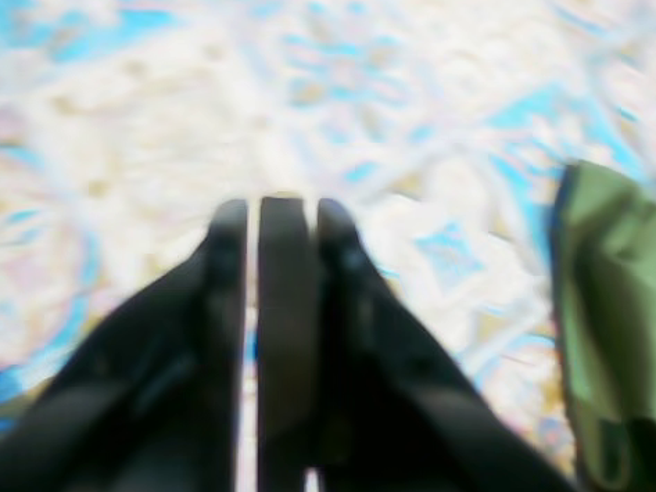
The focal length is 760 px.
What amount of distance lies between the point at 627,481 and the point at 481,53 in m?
0.205

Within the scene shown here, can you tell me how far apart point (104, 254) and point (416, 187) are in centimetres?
14.0

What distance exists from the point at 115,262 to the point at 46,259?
0.024m

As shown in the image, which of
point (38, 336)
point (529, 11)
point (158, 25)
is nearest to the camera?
point (38, 336)

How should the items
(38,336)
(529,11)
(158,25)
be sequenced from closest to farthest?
(38,336) < (158,25) < (529,11)

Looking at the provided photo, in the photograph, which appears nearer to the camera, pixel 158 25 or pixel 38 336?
pixel 38 336

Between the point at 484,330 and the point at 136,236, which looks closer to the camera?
the point at 136,236

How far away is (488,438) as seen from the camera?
74 mm

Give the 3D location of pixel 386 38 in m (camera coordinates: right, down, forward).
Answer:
(0.025, -0.093, 0.348)

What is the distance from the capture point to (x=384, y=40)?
0.348 metres

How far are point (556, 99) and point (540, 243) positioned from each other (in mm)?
79

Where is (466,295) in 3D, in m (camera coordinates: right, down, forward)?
(0.059, 0.022, 0.329)

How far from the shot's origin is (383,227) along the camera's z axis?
0.319 meters

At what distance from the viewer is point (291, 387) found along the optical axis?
9.8 cm

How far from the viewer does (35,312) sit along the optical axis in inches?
9.73

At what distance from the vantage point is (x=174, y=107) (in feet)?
0.959

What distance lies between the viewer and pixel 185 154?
0.289 metres

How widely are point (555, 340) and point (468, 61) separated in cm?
13.6

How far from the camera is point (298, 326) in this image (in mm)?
98

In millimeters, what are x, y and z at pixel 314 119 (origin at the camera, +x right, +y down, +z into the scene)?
(-7, -52, 319)

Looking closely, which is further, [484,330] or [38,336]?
[484,330]

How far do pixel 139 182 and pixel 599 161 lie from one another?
0.234m

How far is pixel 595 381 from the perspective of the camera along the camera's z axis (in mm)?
340
